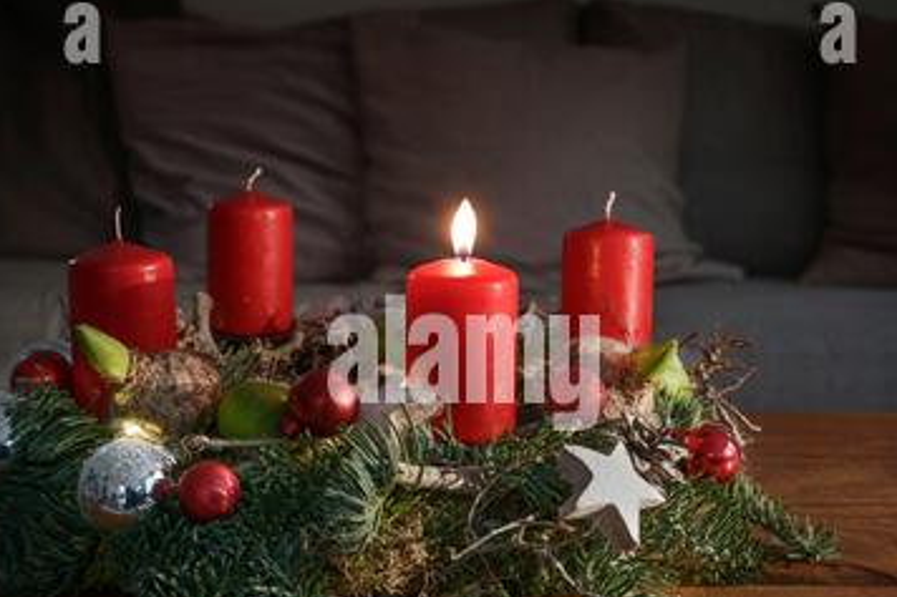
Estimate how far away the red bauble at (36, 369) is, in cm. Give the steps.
Edge pixels: (8, 376), (72, 376)
Real size ≈ 4.5 cm
Size in the image = 72 − 8 = 64 px
Focal length ≈ 1540 px
Distance from the camera = focal length × real size / size in the image = 1540 × 4.5 / 64 = 108.3 cm
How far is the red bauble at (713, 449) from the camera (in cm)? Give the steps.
Edge pixels: (714, 423), (715, 481)
Real size ≈ 3.6 cm
Size in the image = √((715 − 714)² + (481 − 423)²) = 58 px
Distance from the camera = focal length × real size / size in the image = 1540 × 3.6 / 58 = 95.6 cm
